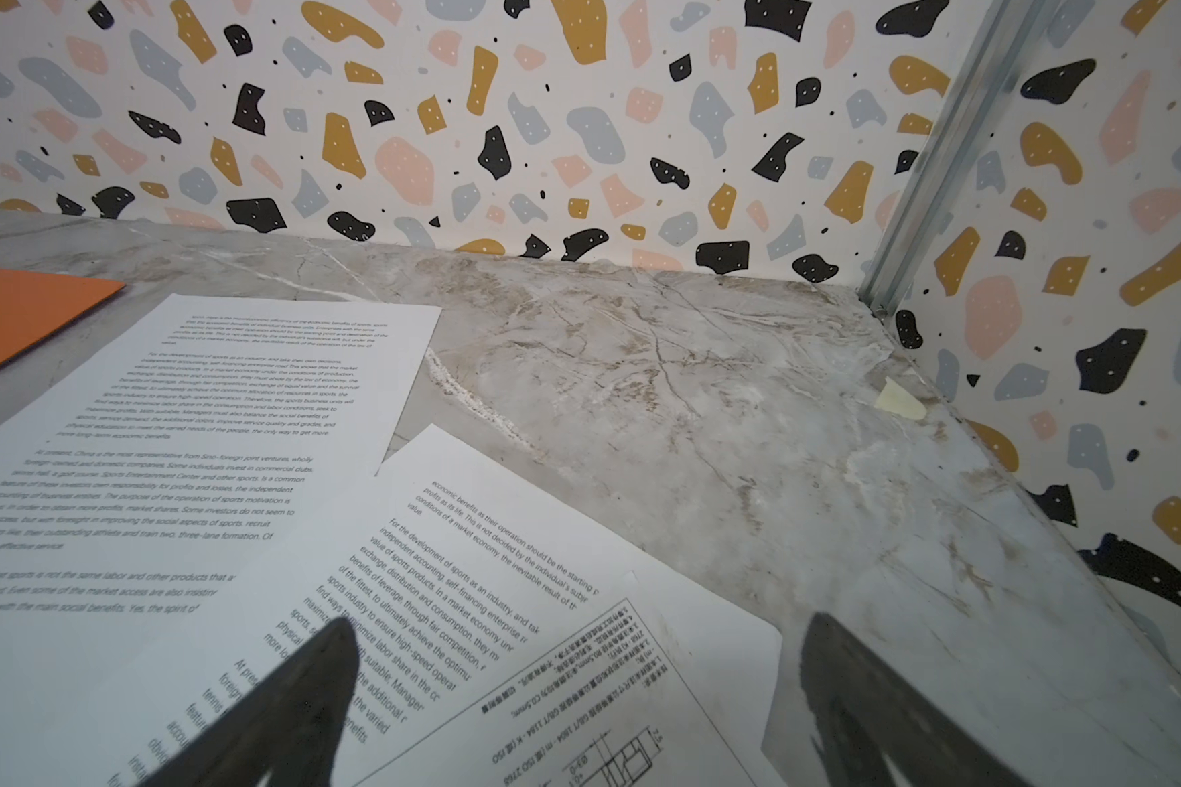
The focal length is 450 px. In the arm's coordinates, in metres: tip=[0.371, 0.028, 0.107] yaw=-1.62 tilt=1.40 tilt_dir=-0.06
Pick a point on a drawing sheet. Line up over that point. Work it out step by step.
Drawing sheet: at (569, 714)
Going straight down, the gripper lands at: (557, 783)
Offset right in the picture ≈ 0.003 m
Offset up in the picture ≈ 0.018 m
Picture right, in the arm's axes = (cos(yaw), sin(yaw)) = (cos(-1.62), sin(-1.62)) = (-0.049, -0.999)
Picture up, in the arm's axes = (-sin(yaw), cos(yaw)) = (0.999, -0.049)
Move = offset right × picture right + offset up × picture up = 0.003 × (-0.049, -0.999) + 0.018 × (0.999, -0.049) = (0.018, -0.004) m
New position = tip + move = (0.371, 0.028) + (0.018, -0.004) = (0.389, 0.024) m
Distance to move = √(0.018² + (-0.004)²) = 0.018 m
Lined up before moving (within 0.02 m)? 0.018 < 0.02, so yes
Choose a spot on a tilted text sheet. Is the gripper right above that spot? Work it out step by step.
Tilted text sheet: at (478, 561)
Going straight down, the gripper lands at: (557, 783)
Offset right in the picture ≈ -0.040 m
Offset up in the picture ≈ 0.075 m
Picture right, in the arm's axes = (cos(yaw), sin(yaw)) = (cos(-1.62), sin(-1.62)) = (-0.049, -0.999)
Picture up, in the arm's axes = (-sin(yaw), cos(yaw)) = (0.999, -0.049)
Move = offset right × picture right + offset up × picture up = -0.040 × (-0.049, -0.999) + 0.075 × (0.999, -0.049) = (0.077, 0.036) m
New position = tip + move = (0.371, 0.028) + (0.077, 0.036) = (0.448, 0.064) m
Distance to move = √(0.077² + 0.036²) = 0.085 m
Lined up (within 0.02 m)? 0.085 ≥ 0.02, so no
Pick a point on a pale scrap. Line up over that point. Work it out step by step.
Pale scrap: at (898, 400)
Going straight down, the gripper lands at: (557, 783)
Offset right in the picture ≈ 0.233 m
Offset up in the picture ≈ 0.199 m
Picture right, in the arm's axes = (cos(yaw), sin(yaw)) = (cos(-1.62), sin(-1.62)) = (-0.049, -0.999)
Picture up, in the arm's axes = (-sin(yaw), cos(yaw)) = (0.999, -0.049)
Move = offset right × picture right + offset up × picture up = 0.233 × (-0.049, -0.999) + 0.199 × (0.999, -0.049) = (0.187, -0.243) m
New position = tip + move = (0.371, 0.028) + (0.187, -0.243) = (0.558, -0.215) m
Distance to move = √(0.187² + (-0.243)²) = 0.307 m
Lined up before moving (within 0.02 m)? 0.307 ≥ 0.02, so no
